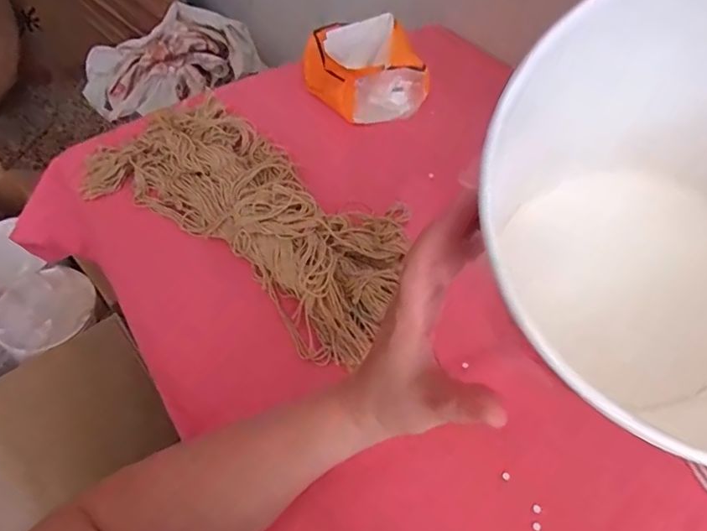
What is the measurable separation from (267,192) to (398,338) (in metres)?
0.26

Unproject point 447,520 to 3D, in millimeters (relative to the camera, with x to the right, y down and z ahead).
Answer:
(65, 178, 335)

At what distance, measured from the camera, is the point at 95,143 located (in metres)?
0.57

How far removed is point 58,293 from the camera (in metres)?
0.76

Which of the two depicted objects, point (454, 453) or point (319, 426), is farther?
point (454, 453)

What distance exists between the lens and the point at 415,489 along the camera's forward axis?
345 mm

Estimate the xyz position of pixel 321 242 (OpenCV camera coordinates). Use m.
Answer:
(-0.029, -0.019, 0.437)

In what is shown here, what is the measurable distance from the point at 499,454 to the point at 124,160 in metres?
0.47

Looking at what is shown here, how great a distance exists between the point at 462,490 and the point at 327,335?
15.8 cm

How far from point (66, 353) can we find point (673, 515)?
798 millimetres

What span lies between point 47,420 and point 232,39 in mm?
833

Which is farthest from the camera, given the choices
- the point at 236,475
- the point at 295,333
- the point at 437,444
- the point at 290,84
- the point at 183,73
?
the point at 183,73

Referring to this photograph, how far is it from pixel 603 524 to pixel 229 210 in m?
0.40

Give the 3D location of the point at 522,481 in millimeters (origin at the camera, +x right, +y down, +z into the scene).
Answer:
(124, 159, 359)

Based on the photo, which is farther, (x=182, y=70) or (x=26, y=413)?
(x=182, y=70)

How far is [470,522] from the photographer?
1.106 feet

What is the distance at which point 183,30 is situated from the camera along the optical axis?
3.607 ft

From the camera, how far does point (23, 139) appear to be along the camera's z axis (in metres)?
1.86

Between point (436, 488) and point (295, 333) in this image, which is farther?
point (295, 333)

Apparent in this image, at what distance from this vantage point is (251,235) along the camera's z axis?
45.4 centimetres

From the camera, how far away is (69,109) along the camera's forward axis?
1.93 meters

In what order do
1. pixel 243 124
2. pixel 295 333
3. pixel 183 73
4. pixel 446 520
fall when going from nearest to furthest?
pixel 446 520 → pixel 295 333 → pixel 243 124 → pixel 183 73

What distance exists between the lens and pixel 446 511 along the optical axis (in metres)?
0.34
